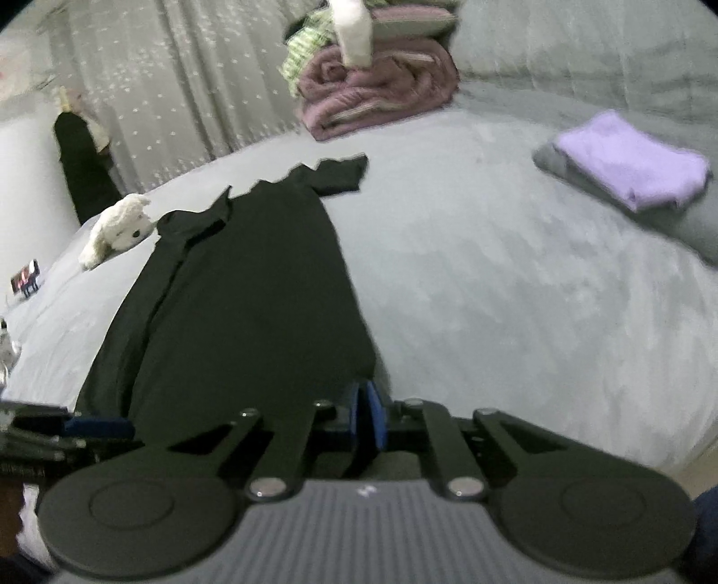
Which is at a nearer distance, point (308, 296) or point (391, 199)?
point (308, 296)

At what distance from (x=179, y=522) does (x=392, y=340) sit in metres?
0.193

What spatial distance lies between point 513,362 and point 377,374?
84 mm

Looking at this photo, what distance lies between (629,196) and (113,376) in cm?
56.2

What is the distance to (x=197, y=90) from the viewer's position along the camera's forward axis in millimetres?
1848

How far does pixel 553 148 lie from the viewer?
358mm

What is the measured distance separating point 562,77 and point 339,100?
2.141 ft

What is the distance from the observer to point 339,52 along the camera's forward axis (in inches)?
31.91

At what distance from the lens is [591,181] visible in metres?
0.302

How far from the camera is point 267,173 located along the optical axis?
0.764m

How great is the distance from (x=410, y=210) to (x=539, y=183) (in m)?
0.175

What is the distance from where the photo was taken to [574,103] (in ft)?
1.534

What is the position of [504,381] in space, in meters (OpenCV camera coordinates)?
(0.078, 0.040, 0.174)

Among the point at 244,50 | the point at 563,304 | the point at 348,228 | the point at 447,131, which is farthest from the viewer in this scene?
the point at 244,50

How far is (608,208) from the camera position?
0.935 ft

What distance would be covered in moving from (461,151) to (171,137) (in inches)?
97.10

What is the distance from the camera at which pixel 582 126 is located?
1.469 feet

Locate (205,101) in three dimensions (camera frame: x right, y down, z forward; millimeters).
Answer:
(-1178, -1529, 1907)

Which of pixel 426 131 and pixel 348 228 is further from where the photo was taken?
pixel 426 131

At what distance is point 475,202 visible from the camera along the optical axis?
0.356 metres

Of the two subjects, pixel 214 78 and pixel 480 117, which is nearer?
pixel 480 117

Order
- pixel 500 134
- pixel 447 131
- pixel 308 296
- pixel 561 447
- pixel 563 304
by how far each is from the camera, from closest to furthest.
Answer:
1. pixel 561 447
2. pixel 563 304
3. pixel 308 296
4. pixel 500 134
5. pixel 447 131

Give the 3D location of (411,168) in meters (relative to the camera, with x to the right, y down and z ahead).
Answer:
(0.072, -0.224, 0.498)
